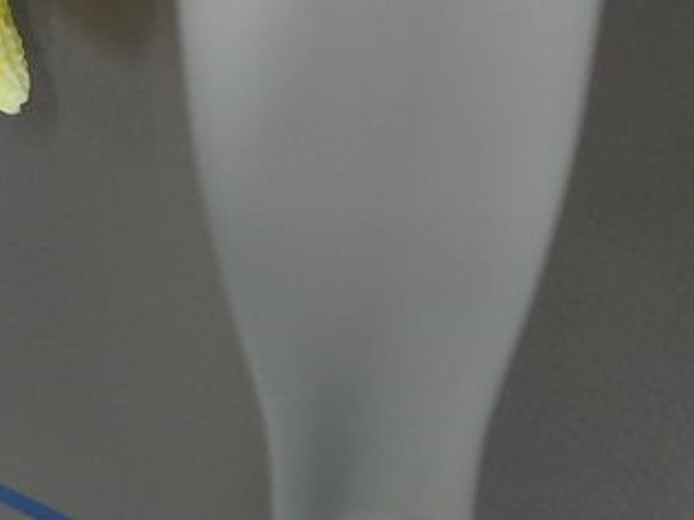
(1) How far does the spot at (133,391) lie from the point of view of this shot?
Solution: 13.6 inches.
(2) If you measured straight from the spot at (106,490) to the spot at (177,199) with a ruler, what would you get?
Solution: 5.4 inches.
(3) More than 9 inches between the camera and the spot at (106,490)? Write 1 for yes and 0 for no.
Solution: 1
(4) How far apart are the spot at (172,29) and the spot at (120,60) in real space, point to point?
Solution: 0.9 inches.
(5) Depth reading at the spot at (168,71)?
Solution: 10.9 inches.
